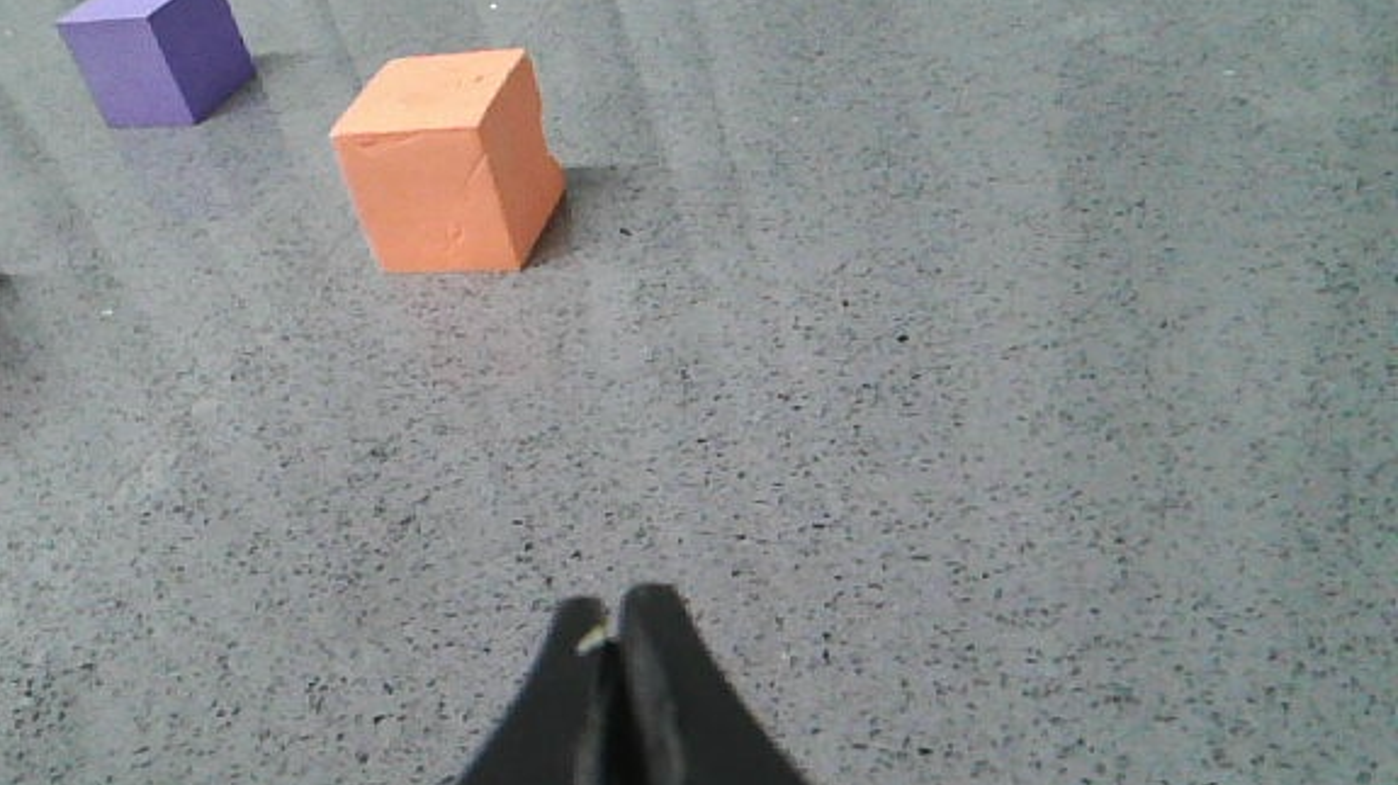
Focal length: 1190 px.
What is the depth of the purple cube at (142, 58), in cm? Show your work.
Real span: about 8.3 cm
Endpoints: (90, 85), (231, 13)
Span in the image = sqrt((231 - 90)^2 + (85 - 13)^2) = 158 px
Distance = focal length * real span / span in the image = 1190 * 8.3 / 158 = 62.5 cm
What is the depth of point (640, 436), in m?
0.35
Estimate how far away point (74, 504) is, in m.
0.39
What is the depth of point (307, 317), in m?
0.45
